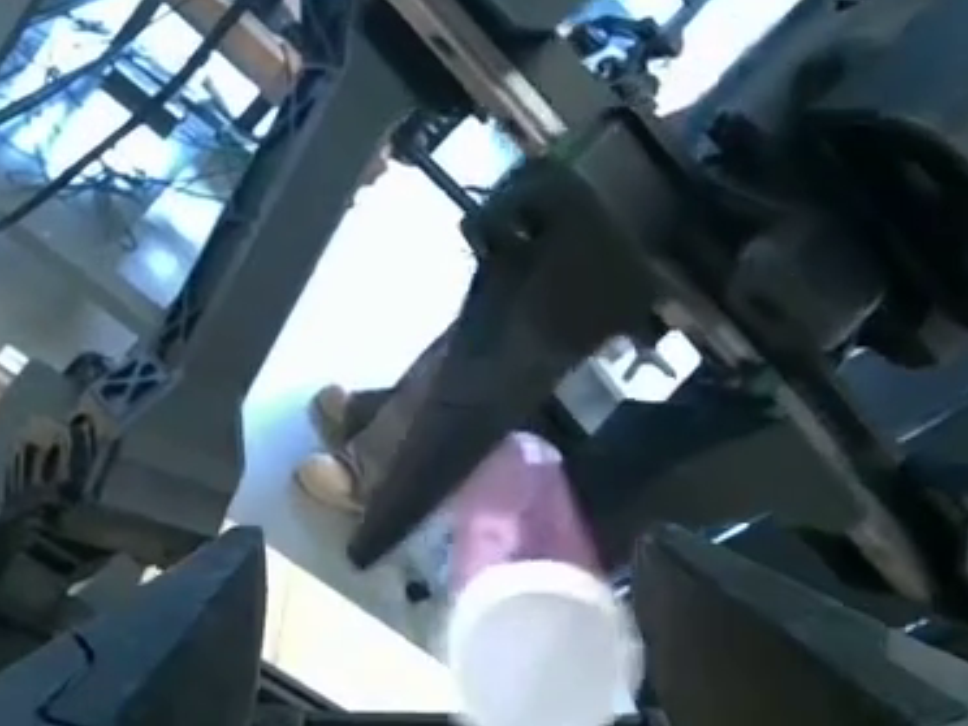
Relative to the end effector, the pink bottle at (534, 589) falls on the right.
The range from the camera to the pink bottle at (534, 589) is 110 mm.
